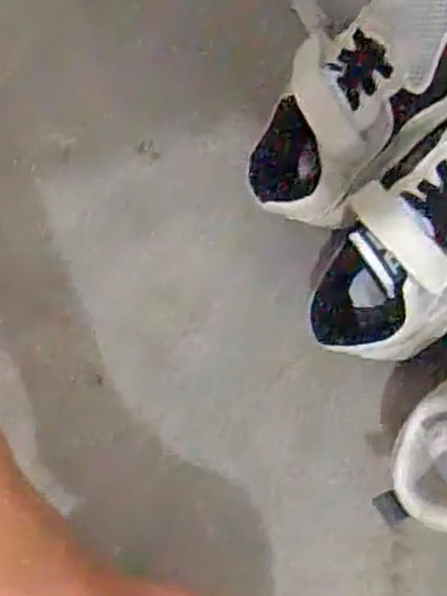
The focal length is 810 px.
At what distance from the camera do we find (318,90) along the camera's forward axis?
446mm

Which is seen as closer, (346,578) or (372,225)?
(372,225)

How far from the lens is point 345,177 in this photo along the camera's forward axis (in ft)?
1.53

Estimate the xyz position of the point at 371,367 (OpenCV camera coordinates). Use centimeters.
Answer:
(9.1, 4.3, 49.2)

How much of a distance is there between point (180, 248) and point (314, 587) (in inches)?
8.60

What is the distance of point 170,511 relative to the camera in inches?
18.69

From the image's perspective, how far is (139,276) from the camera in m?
0.51

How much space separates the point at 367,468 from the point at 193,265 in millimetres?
164

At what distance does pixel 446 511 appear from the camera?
385mm

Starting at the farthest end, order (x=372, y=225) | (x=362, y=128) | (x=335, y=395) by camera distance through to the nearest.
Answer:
(x=335, y=395)
(x=362, y=128)
(x=372, y=225)

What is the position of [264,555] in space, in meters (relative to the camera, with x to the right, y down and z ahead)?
(0.024, 0.148, 0.461)

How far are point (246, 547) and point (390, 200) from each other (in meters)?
0.21

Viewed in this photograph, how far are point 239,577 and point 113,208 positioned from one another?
235mm

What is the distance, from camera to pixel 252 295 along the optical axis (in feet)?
1.65

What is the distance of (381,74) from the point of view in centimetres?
43.2

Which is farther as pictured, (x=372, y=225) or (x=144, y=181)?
(x=144, y=181)

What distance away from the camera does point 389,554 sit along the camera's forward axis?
17.99 inches

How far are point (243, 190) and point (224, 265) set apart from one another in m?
0.05

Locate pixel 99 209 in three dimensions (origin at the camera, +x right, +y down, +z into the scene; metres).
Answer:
(-0.076, -0.055, 0.515)

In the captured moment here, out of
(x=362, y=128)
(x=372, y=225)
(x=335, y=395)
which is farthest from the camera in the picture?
(x=335, y=395)

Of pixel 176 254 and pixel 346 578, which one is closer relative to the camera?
pixel 346 578

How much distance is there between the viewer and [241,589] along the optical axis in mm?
452

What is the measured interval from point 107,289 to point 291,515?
178 mm
